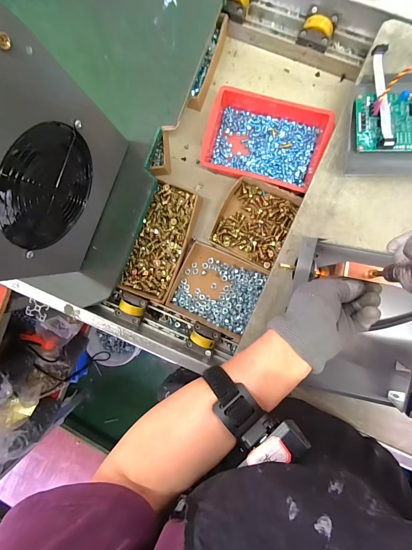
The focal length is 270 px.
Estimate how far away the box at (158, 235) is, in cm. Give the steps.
Endpoints: (182, 188), (140, 296)
True size ≈ 22.1 cm
Size in pixels = √((182 - 140)² + (296 - 188)²) = 116 px
Distance = focal length · true size / size in pixels = 270 · 22.1 / 116 = 51.4 cm
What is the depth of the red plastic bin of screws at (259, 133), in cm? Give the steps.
Endpoints: (206, 124), (324, 153)
True size ≈ 21.2 cm
Size in pixels = √((324 - 206)² + (153 - 124)²) = 122 px
Distance = focal length · true size / size in pixels = 270 · 21.2 / 122 = 46.9 cm
